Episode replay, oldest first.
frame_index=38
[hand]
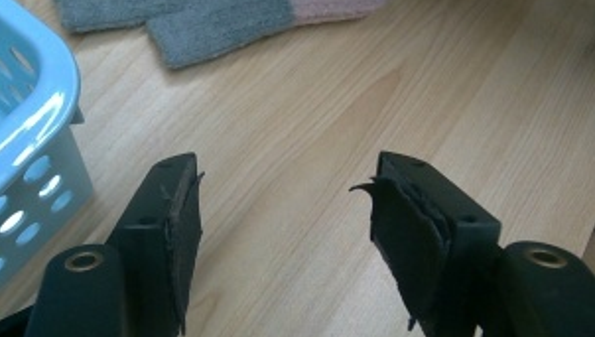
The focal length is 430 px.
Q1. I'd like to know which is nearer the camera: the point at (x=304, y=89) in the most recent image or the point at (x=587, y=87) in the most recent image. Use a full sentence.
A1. Between the point at (x=304, y=89) in the most recent image and the point at (x=587, y=87) in the most recent image, the one more in the foreground is the point at (x=304, y=89) in the most recent image.

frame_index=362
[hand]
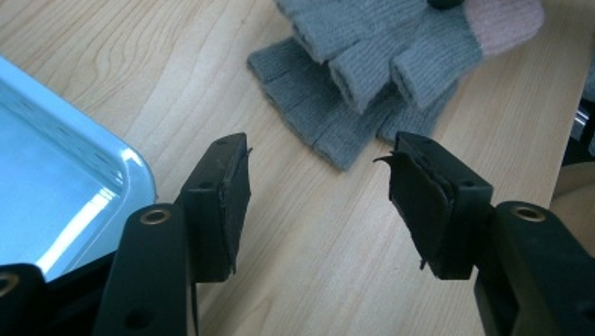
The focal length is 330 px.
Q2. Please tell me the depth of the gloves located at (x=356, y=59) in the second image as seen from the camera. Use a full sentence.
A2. From the lens, the gloves located at (x=356, y=59) in the second image is about 15.1 cm away.

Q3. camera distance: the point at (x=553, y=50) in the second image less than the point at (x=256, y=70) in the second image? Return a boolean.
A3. false

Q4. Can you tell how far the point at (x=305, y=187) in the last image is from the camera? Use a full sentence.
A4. The photo places the point at (x=305, y=187) in the last image at a depth of 18.8 cm.

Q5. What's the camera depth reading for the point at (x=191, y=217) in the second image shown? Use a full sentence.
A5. The z-distance from the camera to the point at (x=191, y=217) in the second image shown is 7.8 cm.

